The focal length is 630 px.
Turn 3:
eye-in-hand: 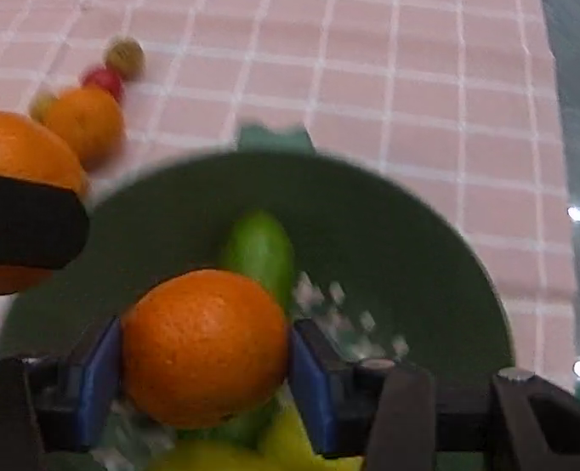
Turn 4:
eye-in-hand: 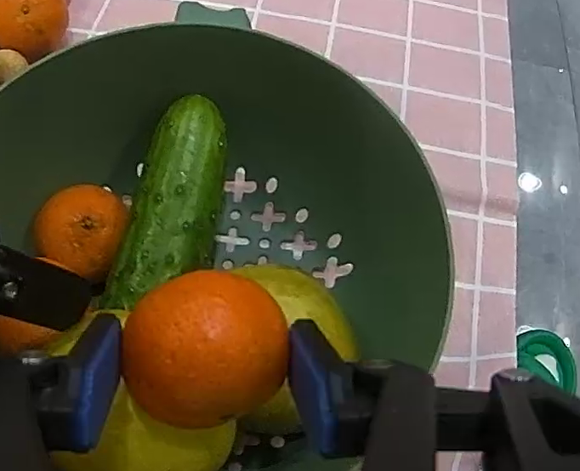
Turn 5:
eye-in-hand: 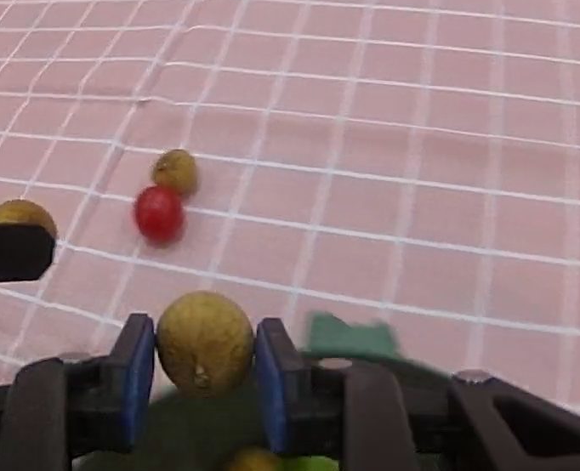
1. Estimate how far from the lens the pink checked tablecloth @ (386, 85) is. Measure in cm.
approx. 39.5 cm
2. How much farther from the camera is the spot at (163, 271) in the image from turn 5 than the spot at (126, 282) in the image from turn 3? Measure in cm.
6.0 cm
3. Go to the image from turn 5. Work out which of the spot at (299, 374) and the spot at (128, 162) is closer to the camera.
the spot at (299, 374)
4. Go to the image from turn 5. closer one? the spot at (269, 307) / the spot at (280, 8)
the spot at (269, 307)
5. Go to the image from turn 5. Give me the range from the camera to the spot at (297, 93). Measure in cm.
approx. 40.1 cm
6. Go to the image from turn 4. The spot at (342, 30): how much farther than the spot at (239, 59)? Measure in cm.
approx. 10.8 cm
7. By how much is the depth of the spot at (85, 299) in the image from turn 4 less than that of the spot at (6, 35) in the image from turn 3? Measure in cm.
25.1 cm
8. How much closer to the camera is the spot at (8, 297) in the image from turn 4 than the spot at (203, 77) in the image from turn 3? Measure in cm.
24.8 cm
